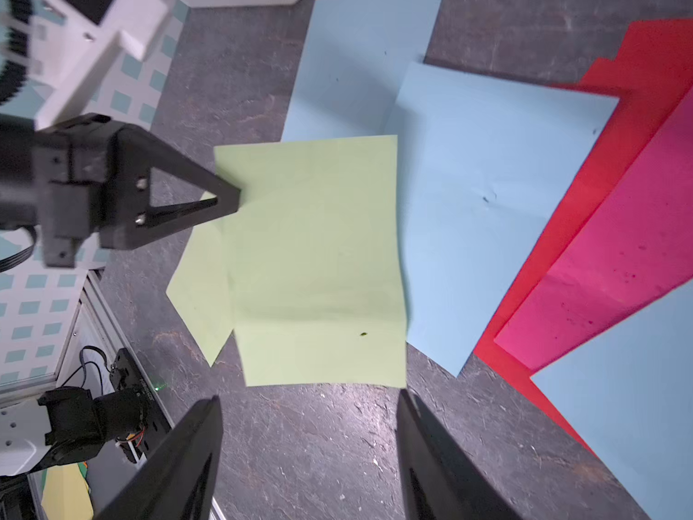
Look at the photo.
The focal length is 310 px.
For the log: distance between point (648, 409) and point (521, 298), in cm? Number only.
8.8
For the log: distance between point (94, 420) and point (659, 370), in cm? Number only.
58.4
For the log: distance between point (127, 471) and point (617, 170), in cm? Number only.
72.8
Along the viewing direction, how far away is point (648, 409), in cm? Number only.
22.6
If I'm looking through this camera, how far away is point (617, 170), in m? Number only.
0.234
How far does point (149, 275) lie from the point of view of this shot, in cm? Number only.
48.4
